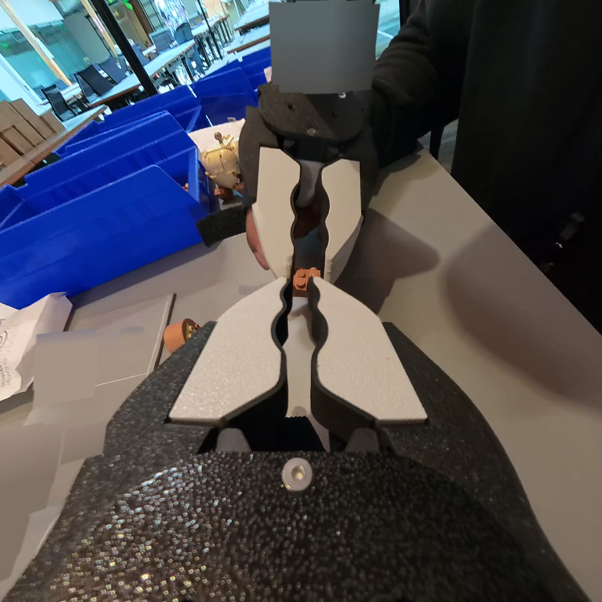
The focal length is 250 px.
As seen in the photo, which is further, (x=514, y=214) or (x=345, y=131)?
(x=514, y=214)

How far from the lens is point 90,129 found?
65.6 centimetres

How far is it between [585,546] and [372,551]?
0.143 m

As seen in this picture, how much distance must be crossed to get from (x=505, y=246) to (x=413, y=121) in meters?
0.183

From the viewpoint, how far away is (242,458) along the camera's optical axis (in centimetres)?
5.1

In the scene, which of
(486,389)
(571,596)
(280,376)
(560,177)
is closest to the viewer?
(571,596)

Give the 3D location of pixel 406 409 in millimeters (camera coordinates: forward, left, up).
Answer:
(65, -27, -28)

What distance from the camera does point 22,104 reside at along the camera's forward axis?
75.87 inches

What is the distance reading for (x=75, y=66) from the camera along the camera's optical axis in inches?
187.29

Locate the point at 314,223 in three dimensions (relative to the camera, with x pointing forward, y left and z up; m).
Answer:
(0.222, -0.012, 0.068)

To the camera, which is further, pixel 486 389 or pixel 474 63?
pixel 474 63

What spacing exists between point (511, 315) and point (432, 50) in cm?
29.4

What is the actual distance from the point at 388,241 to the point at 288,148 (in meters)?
0.128

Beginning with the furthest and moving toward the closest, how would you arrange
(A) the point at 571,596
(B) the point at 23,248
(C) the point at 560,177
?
(B) the point at 23,248 → (C) the point at 560,177 → (A) the point at 571,596

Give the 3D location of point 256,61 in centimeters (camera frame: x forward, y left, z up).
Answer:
(77.6, 13.5, 73.1)

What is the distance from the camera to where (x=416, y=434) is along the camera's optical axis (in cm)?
5.9

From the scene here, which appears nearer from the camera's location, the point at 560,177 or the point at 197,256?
the point at 560,177

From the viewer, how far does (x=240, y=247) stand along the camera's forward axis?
305 mm

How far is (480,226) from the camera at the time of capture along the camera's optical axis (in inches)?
8.80

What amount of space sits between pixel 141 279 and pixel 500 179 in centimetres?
39.5

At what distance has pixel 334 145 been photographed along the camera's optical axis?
172 mm

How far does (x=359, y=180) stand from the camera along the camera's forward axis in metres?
0.168

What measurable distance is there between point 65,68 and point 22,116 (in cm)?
464.1
